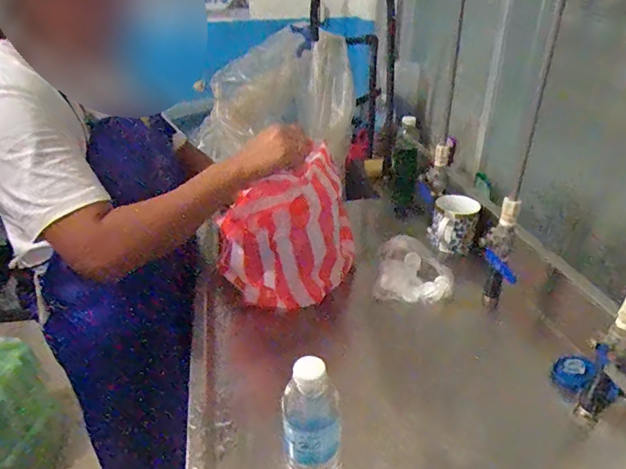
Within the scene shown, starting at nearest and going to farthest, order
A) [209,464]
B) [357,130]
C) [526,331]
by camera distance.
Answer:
[209,464], [526,331], [357,130]

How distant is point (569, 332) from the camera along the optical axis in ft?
2.48

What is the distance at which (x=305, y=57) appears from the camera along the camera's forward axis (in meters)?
1.17

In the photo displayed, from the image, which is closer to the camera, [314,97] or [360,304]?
[360,304]

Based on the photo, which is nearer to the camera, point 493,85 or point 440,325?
point 440,325

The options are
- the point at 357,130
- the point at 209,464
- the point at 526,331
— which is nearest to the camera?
the point at 209,464

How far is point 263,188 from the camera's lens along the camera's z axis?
0.72 m

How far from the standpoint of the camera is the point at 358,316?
0.83 m

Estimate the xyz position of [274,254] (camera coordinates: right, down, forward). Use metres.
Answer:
(-0.068, 0.035, 0.790)

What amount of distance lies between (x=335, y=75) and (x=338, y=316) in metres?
0.66

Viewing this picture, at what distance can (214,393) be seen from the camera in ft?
2.19

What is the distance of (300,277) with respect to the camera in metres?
0.82

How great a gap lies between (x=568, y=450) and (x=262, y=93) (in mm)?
1033

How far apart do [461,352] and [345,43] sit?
798 millimetres

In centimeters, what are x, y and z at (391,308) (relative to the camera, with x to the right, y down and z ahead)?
(14.3, 13.6, 82.3)

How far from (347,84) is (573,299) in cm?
72.2

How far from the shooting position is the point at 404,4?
4.864ft

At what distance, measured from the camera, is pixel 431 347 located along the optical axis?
0.80 metres

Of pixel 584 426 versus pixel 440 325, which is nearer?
pixel 584 426

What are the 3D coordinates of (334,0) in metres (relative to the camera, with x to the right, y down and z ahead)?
(0.073, -0.792, 1.526)

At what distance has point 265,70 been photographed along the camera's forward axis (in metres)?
1.18

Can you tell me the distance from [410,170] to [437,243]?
0.30 m

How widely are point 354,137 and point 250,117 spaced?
31.2cm
